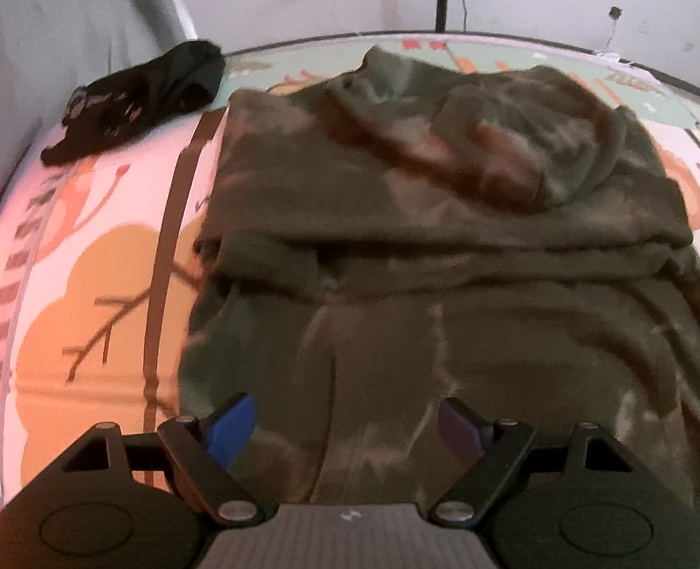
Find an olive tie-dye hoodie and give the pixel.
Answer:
(446, 238)

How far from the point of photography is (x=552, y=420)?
0.737 feet

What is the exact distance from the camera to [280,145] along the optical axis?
332 mm

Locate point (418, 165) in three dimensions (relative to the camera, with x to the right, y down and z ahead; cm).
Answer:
(5.8, -10.2, 30.3)

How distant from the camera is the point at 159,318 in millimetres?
285

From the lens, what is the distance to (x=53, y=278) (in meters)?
0.31

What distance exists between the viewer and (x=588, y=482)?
5.3 cm

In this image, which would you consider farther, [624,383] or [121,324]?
[121,324]

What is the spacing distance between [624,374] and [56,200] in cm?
63.9

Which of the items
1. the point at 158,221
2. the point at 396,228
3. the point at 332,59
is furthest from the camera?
the point at 332,59

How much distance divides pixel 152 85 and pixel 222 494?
49.8cm

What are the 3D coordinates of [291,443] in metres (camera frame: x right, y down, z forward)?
(-0.040, 0.107, 0.234)

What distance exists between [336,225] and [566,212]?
0.20m

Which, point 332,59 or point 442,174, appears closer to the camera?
point 442,174

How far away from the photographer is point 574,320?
25.1 centimetres

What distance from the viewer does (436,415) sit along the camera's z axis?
0.24 metres

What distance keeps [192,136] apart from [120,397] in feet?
1.01

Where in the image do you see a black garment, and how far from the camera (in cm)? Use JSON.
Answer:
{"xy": [139, 100], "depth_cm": 40.4}

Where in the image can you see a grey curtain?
[25, 61]

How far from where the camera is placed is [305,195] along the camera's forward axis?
0.29 meters

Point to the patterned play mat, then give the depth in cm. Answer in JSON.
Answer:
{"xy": [98, 258], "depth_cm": 31.2}
